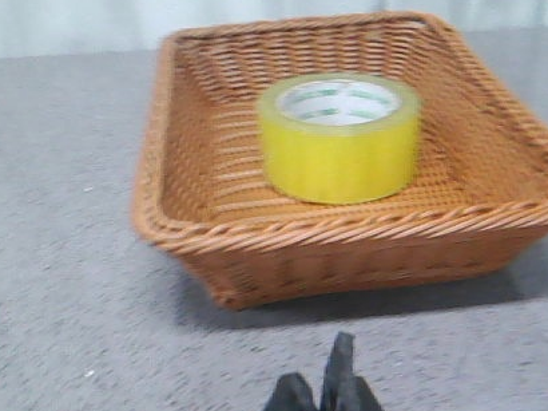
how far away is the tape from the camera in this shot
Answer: It's about 401 millimeters away.
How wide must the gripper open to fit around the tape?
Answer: Just about 102 millimeters.
